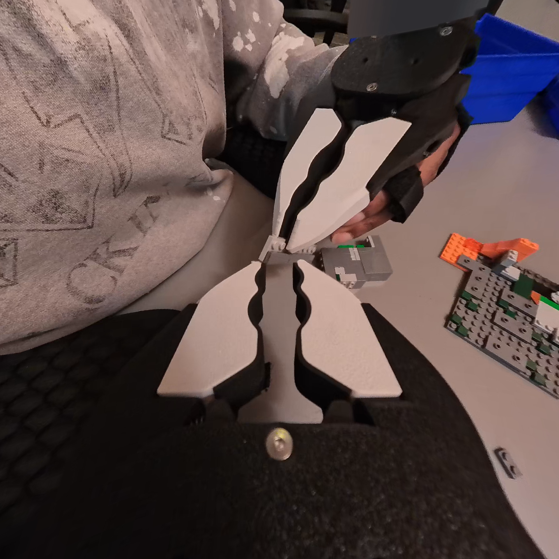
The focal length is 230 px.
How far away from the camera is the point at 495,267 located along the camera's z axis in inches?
9.89

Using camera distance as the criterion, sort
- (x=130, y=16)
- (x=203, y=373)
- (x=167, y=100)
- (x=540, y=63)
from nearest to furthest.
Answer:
1. (x=203, y=373)
2. (x=130, y=16)
3. (x=167, y=100)
4. (x=540, y=63)

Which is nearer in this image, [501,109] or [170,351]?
[170,351]

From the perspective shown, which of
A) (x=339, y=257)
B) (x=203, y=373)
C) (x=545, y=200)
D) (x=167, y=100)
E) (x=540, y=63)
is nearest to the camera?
(x=203, y=373)

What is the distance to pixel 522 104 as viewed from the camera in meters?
0.422

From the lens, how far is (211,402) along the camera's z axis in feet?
0.205

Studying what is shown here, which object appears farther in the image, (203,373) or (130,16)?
(130,16)

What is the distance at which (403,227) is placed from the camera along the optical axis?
288 mm

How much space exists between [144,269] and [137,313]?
0.037m

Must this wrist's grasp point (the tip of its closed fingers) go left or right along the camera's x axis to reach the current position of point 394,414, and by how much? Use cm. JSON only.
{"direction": "right", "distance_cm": 2.9}

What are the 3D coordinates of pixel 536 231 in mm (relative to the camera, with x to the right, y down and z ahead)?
(328, -62, 300)

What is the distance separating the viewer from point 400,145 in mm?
123

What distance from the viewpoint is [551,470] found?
169 mm

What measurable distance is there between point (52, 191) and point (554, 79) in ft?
2.684

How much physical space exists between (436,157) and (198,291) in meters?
0.213

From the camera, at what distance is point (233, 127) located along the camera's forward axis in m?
0.347

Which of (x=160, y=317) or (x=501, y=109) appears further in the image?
(x=501, y=109)

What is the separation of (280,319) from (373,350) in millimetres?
144

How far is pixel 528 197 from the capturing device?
0.335 meters

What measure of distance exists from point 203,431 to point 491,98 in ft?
1.983

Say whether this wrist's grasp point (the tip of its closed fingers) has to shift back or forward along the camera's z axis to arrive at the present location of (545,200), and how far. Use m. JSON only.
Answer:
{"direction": "forward", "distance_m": 0.190}

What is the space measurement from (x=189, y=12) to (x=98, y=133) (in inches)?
5.04

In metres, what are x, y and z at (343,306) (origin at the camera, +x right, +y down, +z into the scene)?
(0.025, 0.011, 0.094)

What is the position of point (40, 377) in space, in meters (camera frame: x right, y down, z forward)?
(-0.164, 0.067, 0.161)

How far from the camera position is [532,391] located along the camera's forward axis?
19.7 centimetres

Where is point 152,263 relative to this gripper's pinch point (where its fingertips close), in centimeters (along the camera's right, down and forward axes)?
(-10.9, -0.6, 5.7)

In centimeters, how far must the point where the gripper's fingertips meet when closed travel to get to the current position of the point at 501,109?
56.3
